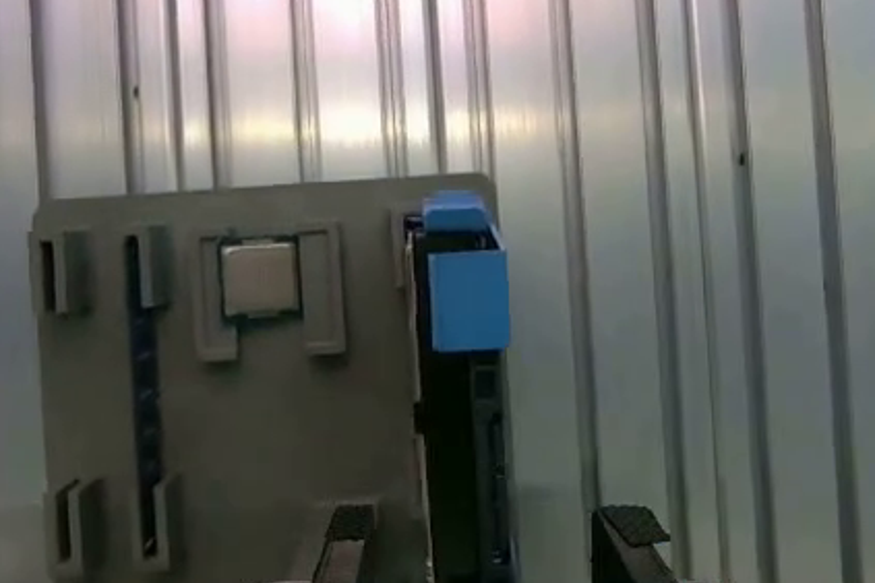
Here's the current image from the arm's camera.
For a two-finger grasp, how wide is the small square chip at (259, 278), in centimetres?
3.3 cm
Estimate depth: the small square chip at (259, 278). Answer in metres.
0.357 m
